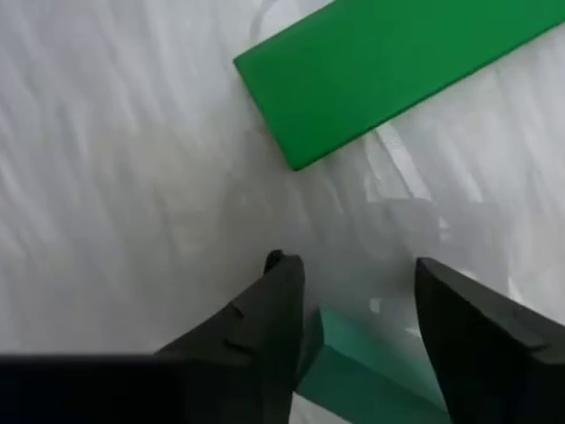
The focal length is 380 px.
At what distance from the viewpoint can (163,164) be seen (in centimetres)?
10.1

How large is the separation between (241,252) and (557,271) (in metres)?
0.087

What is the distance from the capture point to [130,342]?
108 mm

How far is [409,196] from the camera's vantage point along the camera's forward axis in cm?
9.8

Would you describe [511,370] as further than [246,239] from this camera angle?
No

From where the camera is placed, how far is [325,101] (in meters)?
0.081

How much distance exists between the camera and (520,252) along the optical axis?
98 millimetres

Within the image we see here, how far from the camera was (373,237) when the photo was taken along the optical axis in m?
0.100

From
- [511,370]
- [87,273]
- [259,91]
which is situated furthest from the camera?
[87,273]

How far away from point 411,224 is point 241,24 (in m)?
0.067

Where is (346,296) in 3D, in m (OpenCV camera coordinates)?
(0.018, 0.023, 0.103)

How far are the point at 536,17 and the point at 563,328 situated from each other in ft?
0.208

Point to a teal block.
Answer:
[371, 371]

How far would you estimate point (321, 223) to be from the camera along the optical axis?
0.101 meters

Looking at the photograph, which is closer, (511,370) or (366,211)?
(511,370)

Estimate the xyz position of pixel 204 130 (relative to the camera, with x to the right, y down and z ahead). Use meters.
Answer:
(-0.020, -0.021, 0.099)

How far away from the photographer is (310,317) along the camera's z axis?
0.342ft

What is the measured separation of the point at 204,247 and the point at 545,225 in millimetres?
92
